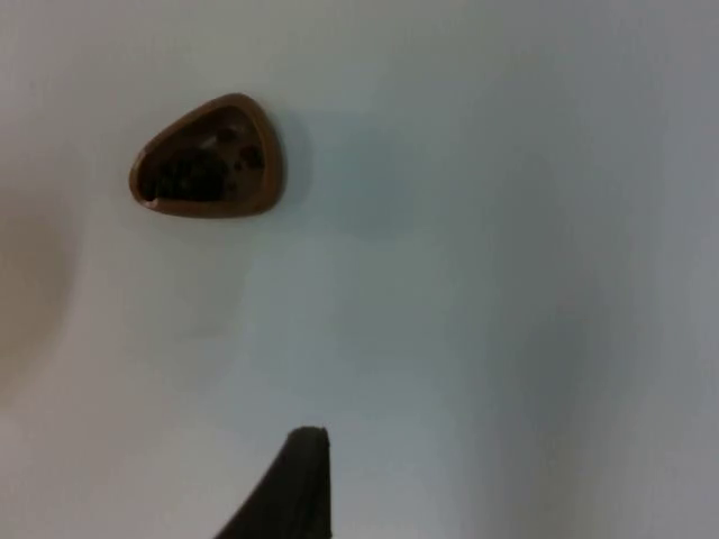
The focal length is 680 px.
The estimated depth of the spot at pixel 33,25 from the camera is 46.1 centimetres.
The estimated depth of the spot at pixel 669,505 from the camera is 37.2 centimetres.
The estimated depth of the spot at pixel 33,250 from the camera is 43.6 centimetres.
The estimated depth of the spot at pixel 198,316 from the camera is 41.8 centimetres.
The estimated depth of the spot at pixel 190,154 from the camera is 41.2 centimetres.
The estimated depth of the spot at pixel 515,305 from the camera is 39.7 centimetres.
